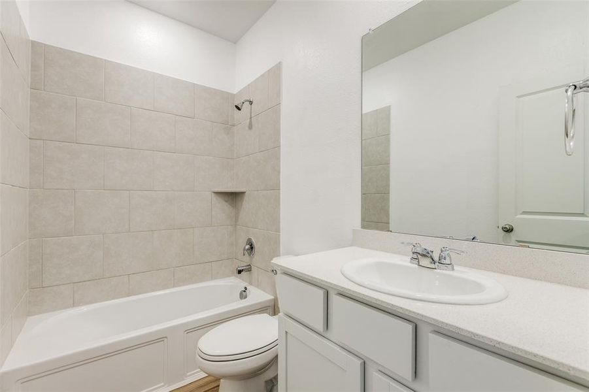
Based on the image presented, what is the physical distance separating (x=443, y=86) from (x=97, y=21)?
2.40 m

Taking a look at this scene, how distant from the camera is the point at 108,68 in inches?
80.0

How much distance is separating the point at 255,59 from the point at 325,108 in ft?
3.69

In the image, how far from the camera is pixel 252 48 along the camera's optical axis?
7.98 feet

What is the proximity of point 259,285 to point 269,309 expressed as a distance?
0.25 m

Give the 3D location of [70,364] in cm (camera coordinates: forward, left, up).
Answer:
(141, 117, -88)

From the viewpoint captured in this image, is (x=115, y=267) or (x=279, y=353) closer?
(x=279, y=353)

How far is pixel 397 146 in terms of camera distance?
1344 mm

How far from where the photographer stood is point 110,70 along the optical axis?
6.71ft

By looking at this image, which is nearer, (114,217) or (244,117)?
(114,217)

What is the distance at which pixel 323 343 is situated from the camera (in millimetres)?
932

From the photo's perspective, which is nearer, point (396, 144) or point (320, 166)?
point (396, 144)

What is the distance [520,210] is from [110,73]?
2630 millimetres

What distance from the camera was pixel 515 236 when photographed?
953 millimetres

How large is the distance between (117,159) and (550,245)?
8.31ft

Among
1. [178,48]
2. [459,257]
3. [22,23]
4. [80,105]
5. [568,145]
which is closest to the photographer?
[568,145]

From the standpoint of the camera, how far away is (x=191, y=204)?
2420 millimetres

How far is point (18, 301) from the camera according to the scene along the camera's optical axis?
5.04 feet

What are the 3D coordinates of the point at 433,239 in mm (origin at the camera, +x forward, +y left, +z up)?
(1149, -591, -185)

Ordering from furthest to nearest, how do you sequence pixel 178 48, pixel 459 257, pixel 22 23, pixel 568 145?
pixel 178 48 → pixel 22 23 → pixel 459 257 → pixel 568 145

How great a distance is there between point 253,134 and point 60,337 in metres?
1.95

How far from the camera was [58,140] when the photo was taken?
1.86m

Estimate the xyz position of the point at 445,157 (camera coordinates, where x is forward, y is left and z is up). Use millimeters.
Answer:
(1161, -648, 164)
